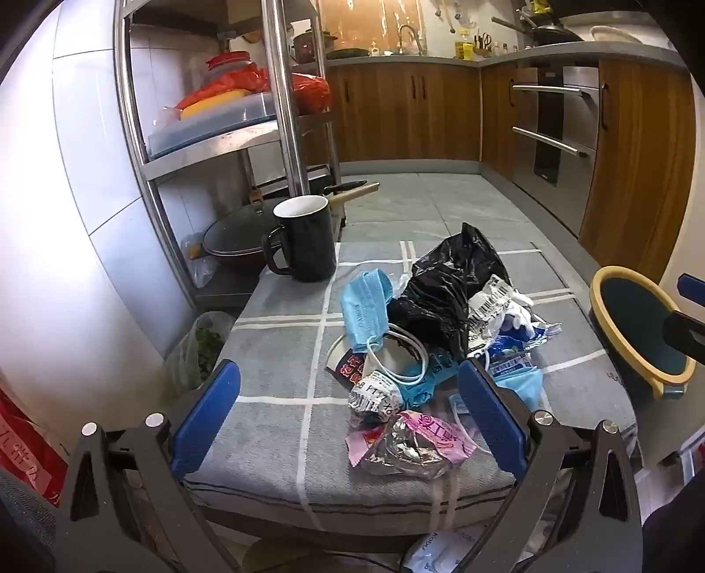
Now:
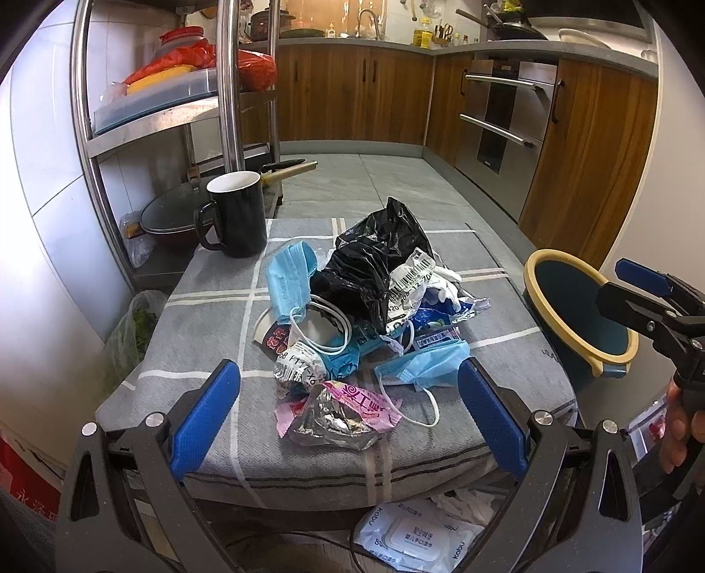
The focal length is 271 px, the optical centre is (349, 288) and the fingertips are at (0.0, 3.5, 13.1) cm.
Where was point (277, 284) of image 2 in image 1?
[353, 312]
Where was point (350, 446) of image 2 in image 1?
[421, 475]
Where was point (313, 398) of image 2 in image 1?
[389, 428]
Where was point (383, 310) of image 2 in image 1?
[464, 340]
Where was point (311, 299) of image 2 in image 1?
[389, 328]
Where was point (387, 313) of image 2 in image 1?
[468, 344]
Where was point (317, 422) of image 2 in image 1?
[389, 451]
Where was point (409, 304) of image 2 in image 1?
[488, 333]
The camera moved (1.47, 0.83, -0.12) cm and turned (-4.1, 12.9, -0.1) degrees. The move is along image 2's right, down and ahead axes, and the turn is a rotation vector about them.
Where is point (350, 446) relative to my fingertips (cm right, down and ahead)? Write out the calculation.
In image 1: (421, 475)
Lens distortion: too large to triangulate
Depth by eye ≈ 19.4 cm
Right of the camera ≈ 0.1 cm
Down from the camera ≈ 12.9 cm
From the fingertips = (right, down, depth) - fingertips = (0.1, 12.9, 19.4) - (0.0, 3.5, 13.1) = (0.1, 9.4, 6.3) cm
Between the fingers? no
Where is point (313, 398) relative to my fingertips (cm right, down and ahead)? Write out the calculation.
In image 1: (389, 428)
Lens distortion: too large to triangulate
Depth by eye ≈ 19.1 cm
Right of the camera ≈ -2.7 cm
Down from the camera ≈ 8.2 cm
From the fingertips = (right, down, depth) - fingertips = (-2.7, 8.2, 19.1) - (0.0, 3.5, 13.1) = (-2.7, 4.7, 6.0) cm
Between the fingers? no
